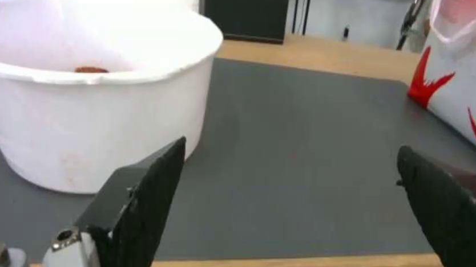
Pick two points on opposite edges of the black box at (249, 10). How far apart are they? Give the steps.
True size: about 20.7 cm
Opposite edges: (199, 3), (286, 15)
Size in pixels = sqrt((286 - 199)^2 + (15 - 3)^2) = 88 px
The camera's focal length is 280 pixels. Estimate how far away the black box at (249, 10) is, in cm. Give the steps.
Distance = focal length * true size / size in pixels = 280 * 20.7 / 88 = 65.9 cm
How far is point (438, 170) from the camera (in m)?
0.099
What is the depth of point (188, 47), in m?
0.347
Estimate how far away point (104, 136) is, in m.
0.215
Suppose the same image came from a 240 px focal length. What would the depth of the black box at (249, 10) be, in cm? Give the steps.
Distance = focal length * true size / size in pixels = 240 * 20.7 / 88 = 56.5 cm
